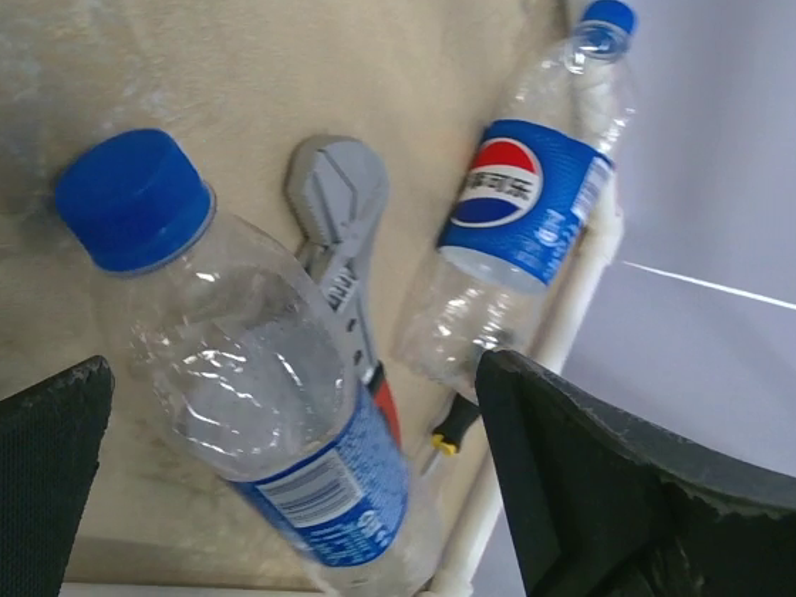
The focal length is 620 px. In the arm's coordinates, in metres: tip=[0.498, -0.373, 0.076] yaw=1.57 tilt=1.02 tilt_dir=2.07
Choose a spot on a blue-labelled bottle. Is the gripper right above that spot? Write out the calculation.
Blue-labelled bottle: at (539, 171)
Spot straight below the gripper: (271, 346)
Offset right in the image ≈ 0.204 m
Offset up in the image ≈ -0.001 m
Image right, in the arm's axes = (cos(yaw), sin(yaw)) = (cos(1.57), sin(1.57)) = (0.001, 1.000)
Image up, in the arm's axes = (-sin(yaw), cos(yaw)) = (-1.000, 0.001)
Move = offset right × image right + offset up × image up = 0.204 × (0.001, 1.000) + (-0.001) × (-1.000, 0.001) = (0.001, 0.204) m
Goal = tip + move = (0.498, -0.373) + (0.001, 0.204) = (0.499, -0.169) m
Length of the move = √(0.001² + 0.204²) = 0.204 m
Lined up (within 0.02 m)? 0.204 ≥ 0.02, so no
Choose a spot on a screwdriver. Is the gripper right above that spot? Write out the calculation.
Screwdriver: at (451, 429)
Spot straight below the gripper: (271, 346)
Offset right in the image ≈ 0.200 m
Offset up in the image ≈ -0.174 m
Image right, in the arm's axes = (cos(yaw), sin(yaw)) = (cos(1.57), sin(1.57)) = (0.001, 1.000)
Image up, in the arm's axes = (-sin(yaw), cos(yaw)) = (-1.000, 0.001)
Move = offset right × image right + offset up × image up = 0.200 × (0.001, 1.000) + (-0.174) × (-1.000, 0.001) = (0.174, 0.200) m
Goal = tip + move = (0.498, -0.373) + (0.174, 0.200) = (0.672, -0.173) m
Length of the move = √(0.174² + 0.200²) = 0.265 m
Lined up (within 0.02 m)? 0.265 ≥ 0.02, so no
